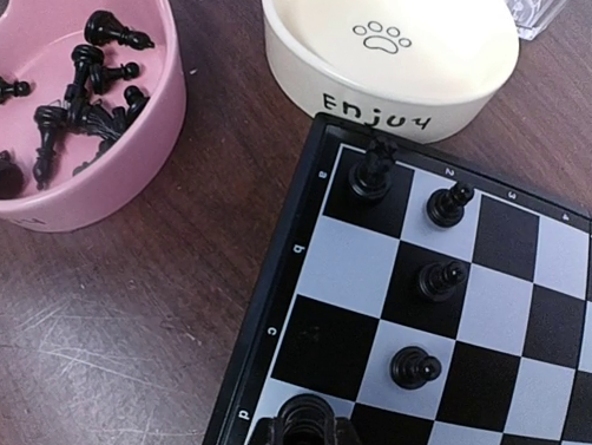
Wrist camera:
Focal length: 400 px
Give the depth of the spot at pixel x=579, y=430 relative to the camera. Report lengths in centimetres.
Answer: I'd estimate 12.7 centimetres.
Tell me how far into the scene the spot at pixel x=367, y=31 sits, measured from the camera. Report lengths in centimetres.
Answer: It's about 19.2 centimetres away.
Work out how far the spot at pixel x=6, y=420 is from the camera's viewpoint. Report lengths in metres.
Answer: That's 0.134 metres.
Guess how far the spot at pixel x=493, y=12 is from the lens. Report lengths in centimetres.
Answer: 17.4 centimetres, roughly.
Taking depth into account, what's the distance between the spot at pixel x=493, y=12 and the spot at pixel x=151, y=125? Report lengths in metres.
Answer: Close to 0.179 metres.
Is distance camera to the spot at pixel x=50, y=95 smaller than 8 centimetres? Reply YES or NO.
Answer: NO
